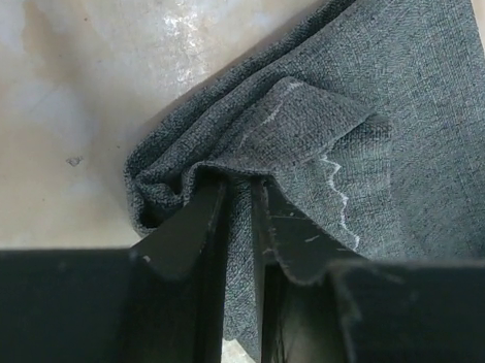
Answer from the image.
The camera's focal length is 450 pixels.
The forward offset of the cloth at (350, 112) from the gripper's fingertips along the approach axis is one inch.
